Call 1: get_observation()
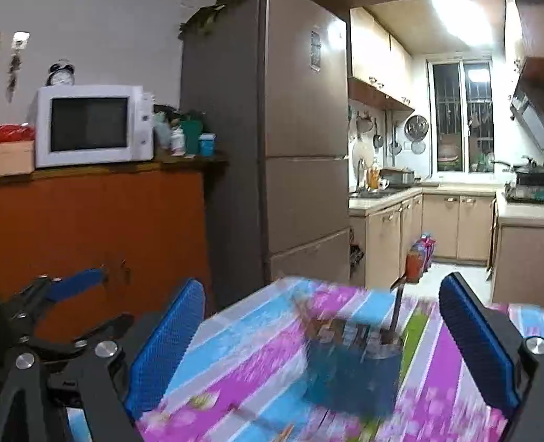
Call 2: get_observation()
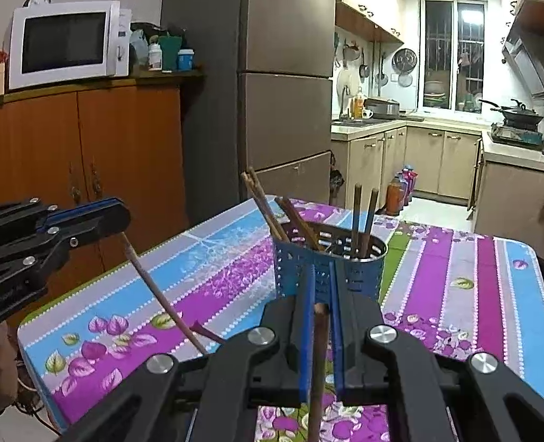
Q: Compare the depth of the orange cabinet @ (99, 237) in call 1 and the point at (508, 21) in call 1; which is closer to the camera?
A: The orange cabinet @ (99, 237) in call 1
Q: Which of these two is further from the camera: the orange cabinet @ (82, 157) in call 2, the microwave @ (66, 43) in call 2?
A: The orange cabinet
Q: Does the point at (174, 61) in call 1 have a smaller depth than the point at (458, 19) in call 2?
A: Yes
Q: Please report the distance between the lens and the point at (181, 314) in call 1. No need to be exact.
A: 0.1 m
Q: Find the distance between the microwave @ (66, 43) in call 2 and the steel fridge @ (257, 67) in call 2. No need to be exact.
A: 0.6 m
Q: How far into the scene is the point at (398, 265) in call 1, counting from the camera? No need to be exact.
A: 2.5 m
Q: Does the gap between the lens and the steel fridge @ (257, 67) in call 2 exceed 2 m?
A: No
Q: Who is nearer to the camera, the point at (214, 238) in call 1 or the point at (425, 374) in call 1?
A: The point at (425, 374) in call 1
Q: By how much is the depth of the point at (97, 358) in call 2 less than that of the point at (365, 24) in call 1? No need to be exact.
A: 1.7 m
